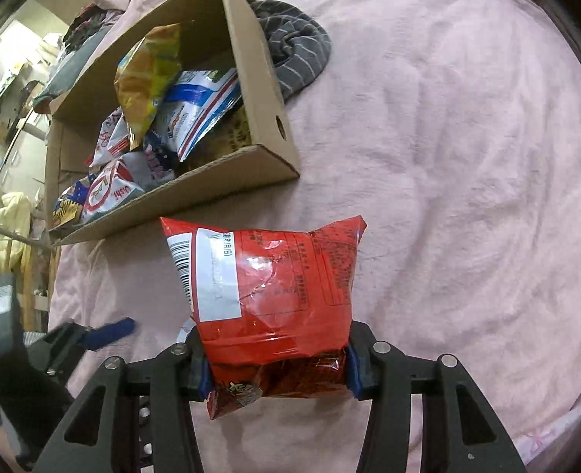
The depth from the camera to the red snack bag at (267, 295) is 0.077 m.
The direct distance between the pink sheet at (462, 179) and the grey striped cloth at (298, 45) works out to 0.194 m.
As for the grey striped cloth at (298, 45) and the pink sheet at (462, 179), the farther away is the grey striped cloth.
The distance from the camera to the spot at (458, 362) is 0.061 m.
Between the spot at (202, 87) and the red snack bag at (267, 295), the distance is 0.160 m.
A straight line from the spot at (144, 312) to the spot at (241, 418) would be 0.136 m long.
